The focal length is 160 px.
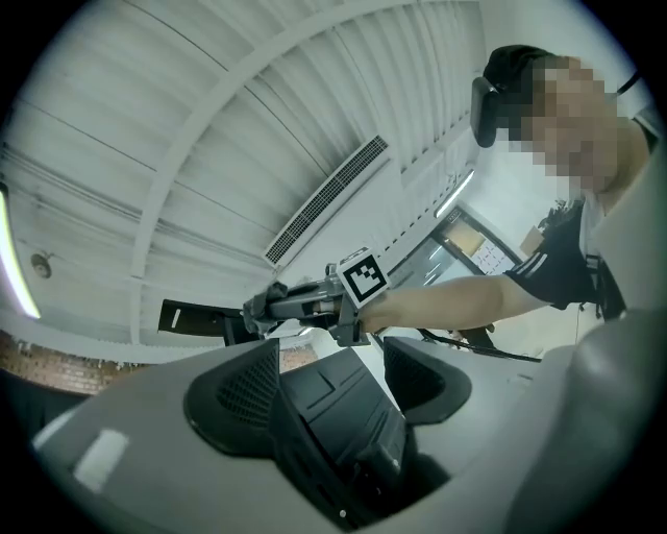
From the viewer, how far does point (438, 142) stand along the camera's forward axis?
1.606 metres

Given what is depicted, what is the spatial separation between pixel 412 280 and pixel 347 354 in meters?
3.304

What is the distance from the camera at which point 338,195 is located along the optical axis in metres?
1.170

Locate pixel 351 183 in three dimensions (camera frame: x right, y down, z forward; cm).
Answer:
(15.4, -64.3, 115.4)

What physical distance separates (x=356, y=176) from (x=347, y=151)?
36.0 centimetres

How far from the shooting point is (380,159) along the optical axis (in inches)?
43.77

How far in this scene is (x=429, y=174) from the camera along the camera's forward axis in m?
2.125

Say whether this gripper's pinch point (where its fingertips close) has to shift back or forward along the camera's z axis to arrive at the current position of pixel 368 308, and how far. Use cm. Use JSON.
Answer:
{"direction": "forward", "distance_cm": 12.9}

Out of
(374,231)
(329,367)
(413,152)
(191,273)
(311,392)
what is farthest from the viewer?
(374,231)

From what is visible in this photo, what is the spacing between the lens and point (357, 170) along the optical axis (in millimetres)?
1097

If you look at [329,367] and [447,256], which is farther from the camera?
[447,256]

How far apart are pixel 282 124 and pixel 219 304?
3.921ft

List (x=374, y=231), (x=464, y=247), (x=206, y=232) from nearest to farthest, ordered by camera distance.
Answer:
(x=206, y=232) → (x=374, y=231) → (x=464, y=247)

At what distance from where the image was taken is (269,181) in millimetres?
1101

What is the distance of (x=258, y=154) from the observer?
2.981 ft

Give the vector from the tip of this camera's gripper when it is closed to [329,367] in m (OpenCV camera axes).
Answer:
(-0.016, 0.298, 0.370)

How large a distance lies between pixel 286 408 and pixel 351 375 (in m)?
0.309

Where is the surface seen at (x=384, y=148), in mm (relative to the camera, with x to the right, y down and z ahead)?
(405, -907, 1035)

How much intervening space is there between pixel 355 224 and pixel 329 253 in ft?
1.363

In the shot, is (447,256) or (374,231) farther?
(447,256)

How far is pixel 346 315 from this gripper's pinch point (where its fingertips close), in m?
0.113

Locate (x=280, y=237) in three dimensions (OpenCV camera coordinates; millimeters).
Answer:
(-427, -228, 1266)

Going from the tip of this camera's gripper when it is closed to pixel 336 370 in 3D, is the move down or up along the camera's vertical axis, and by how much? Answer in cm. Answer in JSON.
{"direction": "down", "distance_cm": 31.1}

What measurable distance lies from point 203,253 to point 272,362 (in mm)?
1584

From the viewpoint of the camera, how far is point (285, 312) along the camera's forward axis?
227mm

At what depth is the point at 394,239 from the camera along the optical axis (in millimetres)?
3205

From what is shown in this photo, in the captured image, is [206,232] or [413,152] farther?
[413,152]
